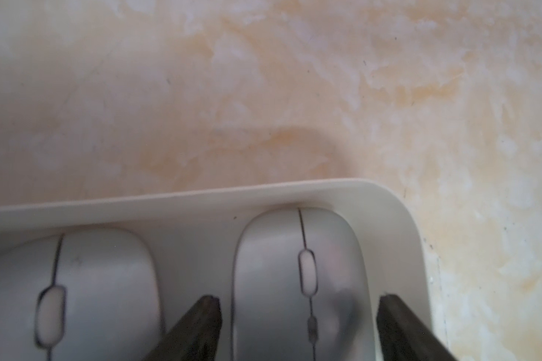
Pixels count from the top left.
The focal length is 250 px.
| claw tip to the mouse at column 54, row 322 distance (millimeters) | 76 |
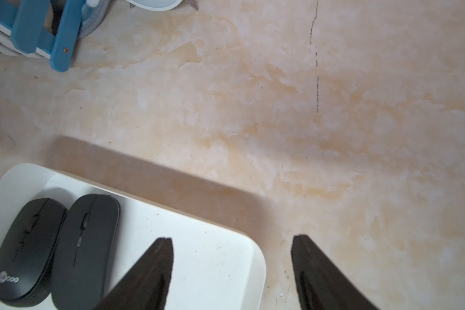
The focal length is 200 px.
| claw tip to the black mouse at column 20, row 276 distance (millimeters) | 233 |
